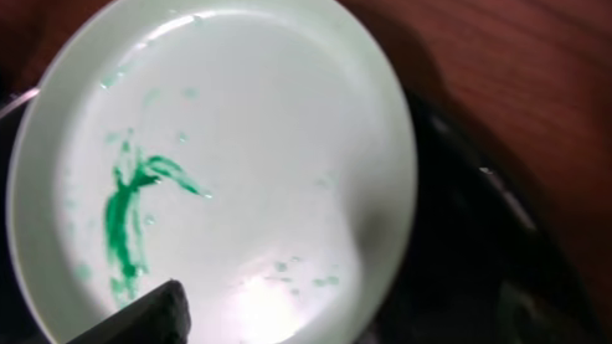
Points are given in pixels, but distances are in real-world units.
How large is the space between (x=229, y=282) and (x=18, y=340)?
118 mm

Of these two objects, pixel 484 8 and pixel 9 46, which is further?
pixel 9 46

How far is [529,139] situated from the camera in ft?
0.542

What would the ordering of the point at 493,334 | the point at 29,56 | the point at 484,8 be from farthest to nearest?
the point at 29,56, the point at 484,8, the point at 493,334

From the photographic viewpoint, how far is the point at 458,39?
0.619ft

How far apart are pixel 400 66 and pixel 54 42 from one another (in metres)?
0.218

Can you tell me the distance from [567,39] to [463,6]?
50 millimetres

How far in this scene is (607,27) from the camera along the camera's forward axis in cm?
16.9

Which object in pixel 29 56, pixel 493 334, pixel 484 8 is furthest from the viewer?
pixel 29 56

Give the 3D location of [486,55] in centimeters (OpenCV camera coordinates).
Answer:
(8.4, -5.5, 18.2)

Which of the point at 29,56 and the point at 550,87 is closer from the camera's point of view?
the point at 550,87

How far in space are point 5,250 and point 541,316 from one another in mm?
251

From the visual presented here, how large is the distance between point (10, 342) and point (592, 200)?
10.75 inches

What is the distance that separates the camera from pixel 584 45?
170 millimetres

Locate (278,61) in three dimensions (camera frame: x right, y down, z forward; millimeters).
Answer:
(-11, -47, 172)

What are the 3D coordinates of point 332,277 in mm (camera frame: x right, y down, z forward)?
(11, 42, 161)

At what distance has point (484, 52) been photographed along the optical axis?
0.598 ft

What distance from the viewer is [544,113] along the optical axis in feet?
0.546

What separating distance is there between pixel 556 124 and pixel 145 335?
169 mm

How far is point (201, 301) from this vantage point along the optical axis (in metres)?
0.173

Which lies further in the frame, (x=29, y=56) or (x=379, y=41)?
(x=29, y=56)

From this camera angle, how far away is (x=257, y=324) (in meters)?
0.165

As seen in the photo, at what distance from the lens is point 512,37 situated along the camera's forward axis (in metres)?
0.181
